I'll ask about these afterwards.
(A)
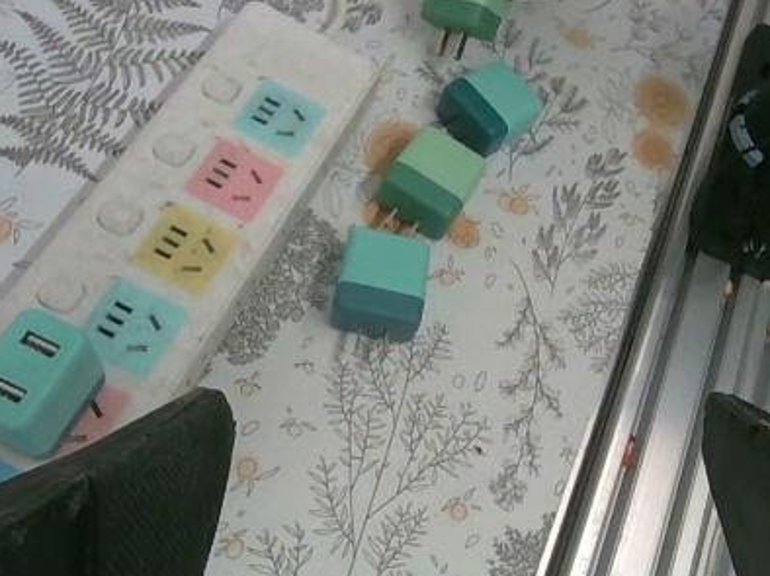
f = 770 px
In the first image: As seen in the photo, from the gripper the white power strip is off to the left.
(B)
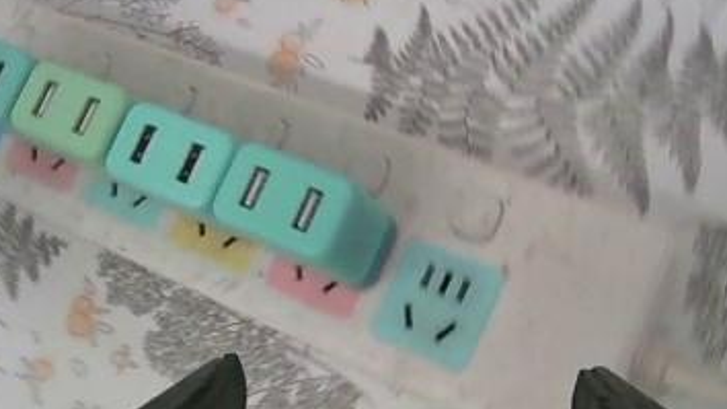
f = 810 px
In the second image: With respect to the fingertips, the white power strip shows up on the right side of the frame.
